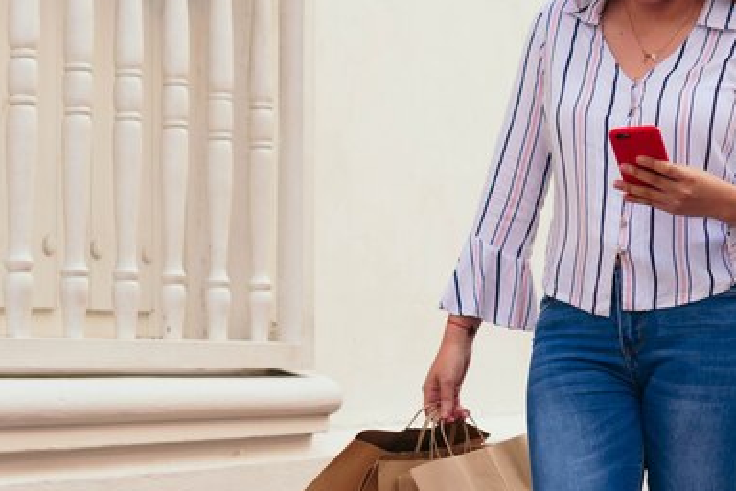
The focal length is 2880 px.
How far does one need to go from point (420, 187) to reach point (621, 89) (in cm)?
324

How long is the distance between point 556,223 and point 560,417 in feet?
1.04

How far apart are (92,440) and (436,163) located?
2132mm

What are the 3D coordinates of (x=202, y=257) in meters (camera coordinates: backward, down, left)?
(-6.39, 0.03, 0.37)

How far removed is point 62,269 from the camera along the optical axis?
18.6ft

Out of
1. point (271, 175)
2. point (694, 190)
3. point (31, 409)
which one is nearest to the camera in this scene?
point (694, 190)

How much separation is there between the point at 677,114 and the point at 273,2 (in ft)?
8.38

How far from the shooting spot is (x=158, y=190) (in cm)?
621

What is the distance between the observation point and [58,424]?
5.49m

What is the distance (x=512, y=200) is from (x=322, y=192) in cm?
246

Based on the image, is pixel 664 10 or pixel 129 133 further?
pixel 129 133

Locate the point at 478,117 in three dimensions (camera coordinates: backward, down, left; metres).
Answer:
(-7.84, -0.35, -0.30)

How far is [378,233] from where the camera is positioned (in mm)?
7214

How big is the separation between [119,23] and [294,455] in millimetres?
1168

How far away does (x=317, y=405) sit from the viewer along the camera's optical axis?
644 cm

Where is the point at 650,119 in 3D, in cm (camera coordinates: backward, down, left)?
(-416, -18, -41)

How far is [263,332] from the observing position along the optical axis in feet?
20.9

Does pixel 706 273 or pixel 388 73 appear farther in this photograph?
pixel 388 73

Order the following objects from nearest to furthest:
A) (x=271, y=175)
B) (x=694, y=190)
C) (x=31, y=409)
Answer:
(x=694, y=190) → (x=31, y=409) → (x=271, y=175)

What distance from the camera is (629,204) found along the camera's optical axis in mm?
4208

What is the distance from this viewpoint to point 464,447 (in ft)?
14.5

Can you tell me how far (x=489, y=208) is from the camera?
4.49 m

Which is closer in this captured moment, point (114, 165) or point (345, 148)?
point (114, 165)
